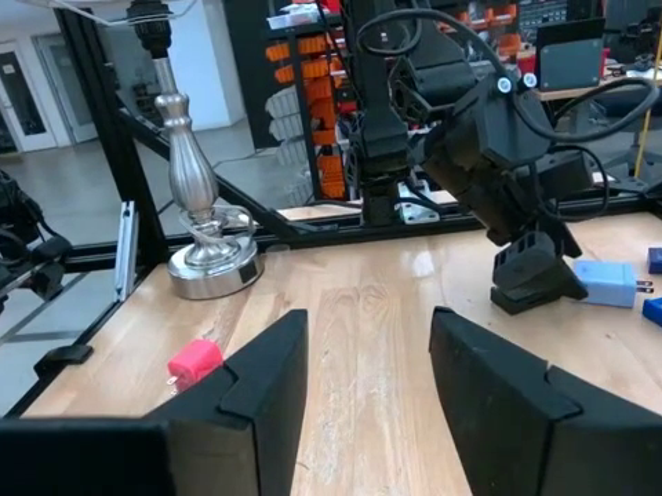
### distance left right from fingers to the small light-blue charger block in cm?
Should be 25.4 cm right.

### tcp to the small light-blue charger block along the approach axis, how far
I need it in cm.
About 28.0 cm, forward only.

